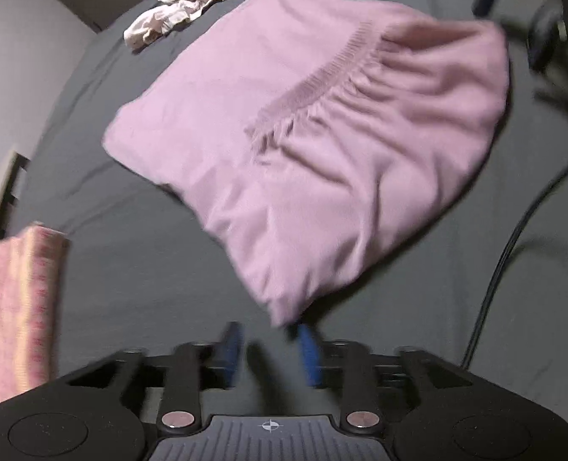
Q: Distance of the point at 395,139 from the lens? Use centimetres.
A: 18.2 centimetres.
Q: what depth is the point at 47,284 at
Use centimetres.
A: 26.2 centimetres.
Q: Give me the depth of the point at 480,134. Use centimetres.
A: 17.7 centimetres.
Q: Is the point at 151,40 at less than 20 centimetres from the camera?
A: No.
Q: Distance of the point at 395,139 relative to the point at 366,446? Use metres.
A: 0.174 metres.
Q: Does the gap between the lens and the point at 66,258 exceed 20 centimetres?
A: Yes.
